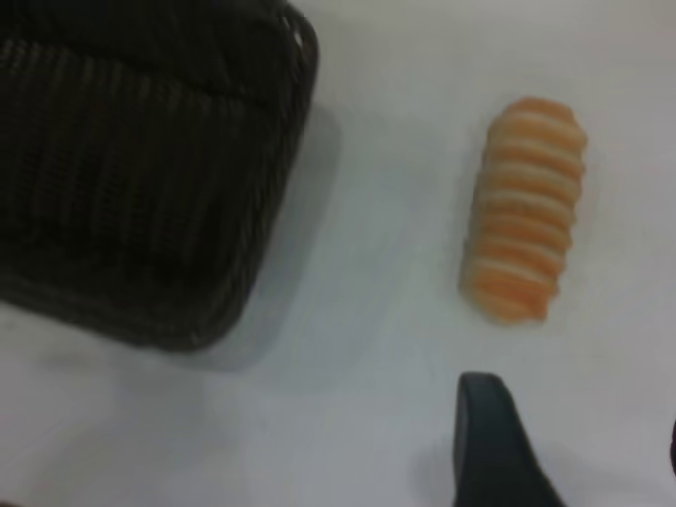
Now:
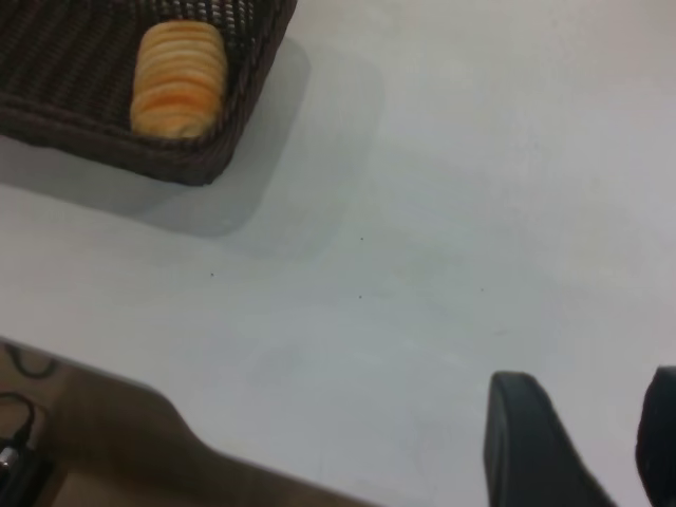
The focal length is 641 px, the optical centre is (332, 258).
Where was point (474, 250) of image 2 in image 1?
[569, 383]
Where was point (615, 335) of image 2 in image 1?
out of view
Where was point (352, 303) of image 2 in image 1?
[426, 459]
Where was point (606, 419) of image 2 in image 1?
out of view
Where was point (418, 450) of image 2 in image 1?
out of view
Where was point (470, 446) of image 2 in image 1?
out of view
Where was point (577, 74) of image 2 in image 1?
out of view
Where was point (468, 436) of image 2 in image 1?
out of view
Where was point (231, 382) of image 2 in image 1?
out of view
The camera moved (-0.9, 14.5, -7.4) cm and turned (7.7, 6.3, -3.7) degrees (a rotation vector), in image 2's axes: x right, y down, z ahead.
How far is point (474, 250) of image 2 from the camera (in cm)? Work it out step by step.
Match in image 1: (569, 383)
Lens distortion: small
Corrected for the turn = (569, 383) rotated by (-7.7, -6.3, 3.7) degrees = (488, 483)
Shift in y = 483 - 250 = 233 px
Pixels from centre = 483 - 258 = 225 px
Depth = (focal length · move down - pixels from centre · move ahead) / shift = (641 · 14.5 - 225 · (-7.4)) / 233 = (9294.5 - (-1665)) / 233 = 10959.5 / 233 = 47.0 cm
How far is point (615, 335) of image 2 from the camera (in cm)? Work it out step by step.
Match in image 1: out of view, so can't triangulate
Depth ≈ 44.9 cm
